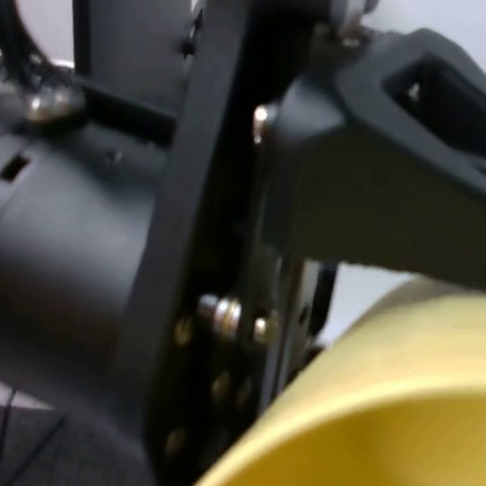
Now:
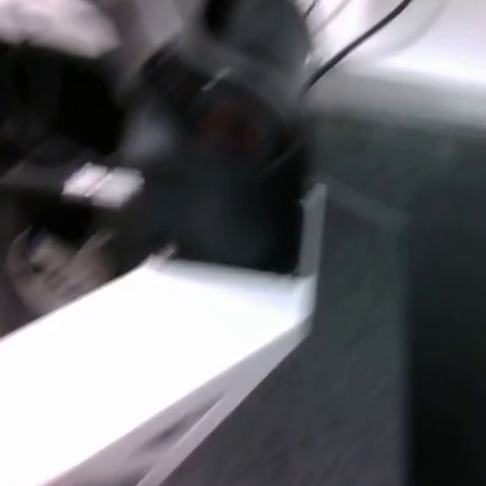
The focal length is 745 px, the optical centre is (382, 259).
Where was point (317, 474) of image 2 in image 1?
out of view
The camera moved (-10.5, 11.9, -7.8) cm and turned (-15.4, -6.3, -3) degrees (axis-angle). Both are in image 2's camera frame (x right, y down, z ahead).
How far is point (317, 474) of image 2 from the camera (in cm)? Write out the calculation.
Same point in image 1: out of view, so can't triangulate
Depth by eye ≈ 110.0 cm
